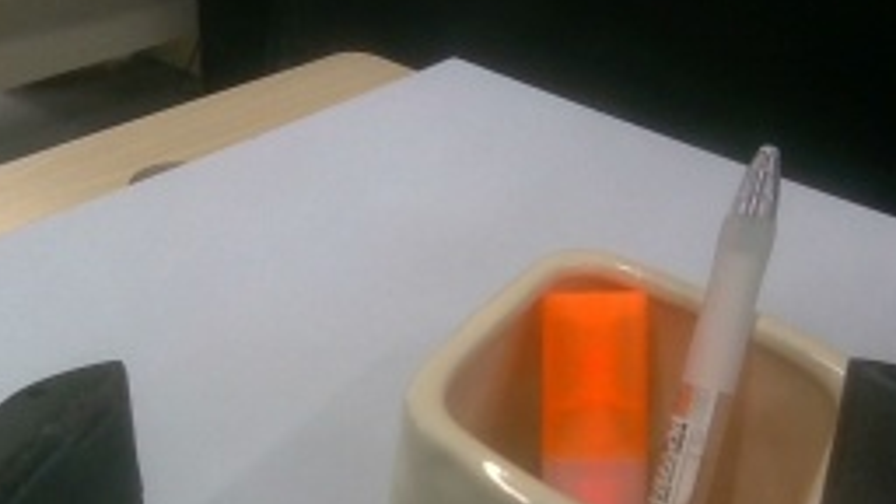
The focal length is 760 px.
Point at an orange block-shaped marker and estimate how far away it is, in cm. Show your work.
Pixel: (596, 393)
Edge pixels: (540, 407), (649, 407)
Span in the image = 649 - 540 = 109 px
Real span ~ 2.5 cm
Depth = focal length * real span / span in the image = 760 * 2.5 / 109 = 17.4 cm
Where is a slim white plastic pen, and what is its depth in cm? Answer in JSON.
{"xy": [712, 376], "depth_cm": 16.6}
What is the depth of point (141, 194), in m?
0.396
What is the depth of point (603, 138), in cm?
49.5
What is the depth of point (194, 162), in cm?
42.6
